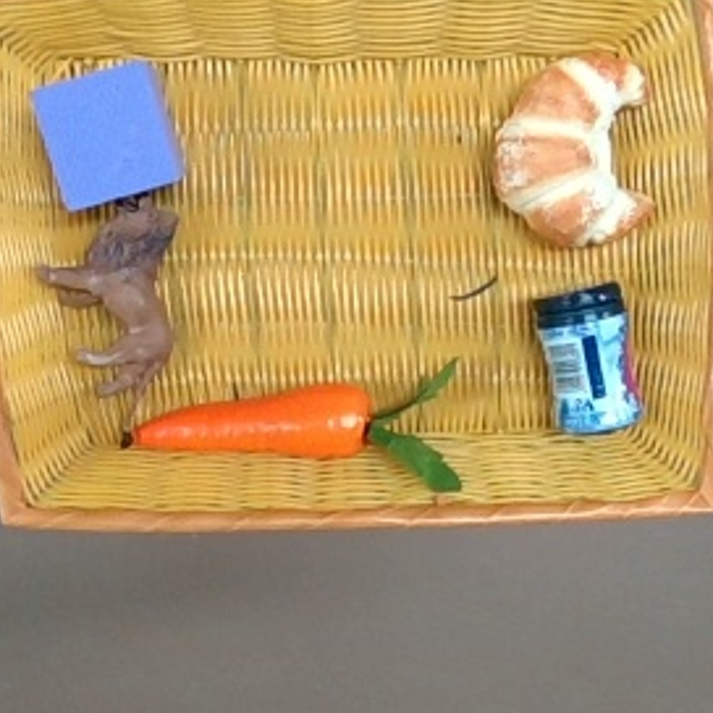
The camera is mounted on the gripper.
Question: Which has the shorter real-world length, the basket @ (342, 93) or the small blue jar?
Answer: The small blue jar

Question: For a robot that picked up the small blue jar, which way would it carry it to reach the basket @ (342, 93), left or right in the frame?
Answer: Left

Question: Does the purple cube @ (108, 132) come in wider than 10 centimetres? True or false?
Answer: False

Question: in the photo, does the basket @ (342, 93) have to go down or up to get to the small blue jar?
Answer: Down

